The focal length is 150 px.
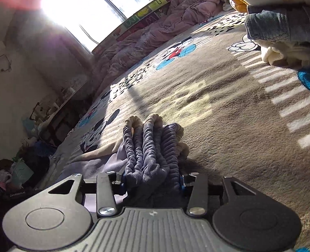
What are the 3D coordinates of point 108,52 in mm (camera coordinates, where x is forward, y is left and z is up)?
(1407, 480, 756)

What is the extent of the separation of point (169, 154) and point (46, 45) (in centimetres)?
234.9

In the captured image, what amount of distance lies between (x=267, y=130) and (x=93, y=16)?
1900 mm

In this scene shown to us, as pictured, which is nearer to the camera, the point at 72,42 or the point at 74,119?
the point at 72,42

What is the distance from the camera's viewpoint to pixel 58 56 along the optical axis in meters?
1.62

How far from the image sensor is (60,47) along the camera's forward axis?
1.54 meters

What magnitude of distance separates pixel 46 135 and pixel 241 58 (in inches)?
62.57

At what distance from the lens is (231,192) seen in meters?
0.07

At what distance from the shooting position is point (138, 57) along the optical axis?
3.879 ft

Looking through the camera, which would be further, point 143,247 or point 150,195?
point 150,195

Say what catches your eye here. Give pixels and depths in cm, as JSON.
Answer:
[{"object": "dark table", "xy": [53, 120], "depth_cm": 126.4}]

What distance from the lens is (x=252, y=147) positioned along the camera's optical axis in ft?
0.40

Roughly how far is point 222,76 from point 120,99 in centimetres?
40.1

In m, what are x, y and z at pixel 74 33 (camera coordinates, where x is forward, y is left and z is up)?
(1.474, 1.000, 1.160)

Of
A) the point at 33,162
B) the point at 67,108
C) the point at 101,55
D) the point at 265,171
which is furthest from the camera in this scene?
the point at 67,108

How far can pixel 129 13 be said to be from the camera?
4.266 ft

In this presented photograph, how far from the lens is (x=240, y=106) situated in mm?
168

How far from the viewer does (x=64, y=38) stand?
1476 millimetres
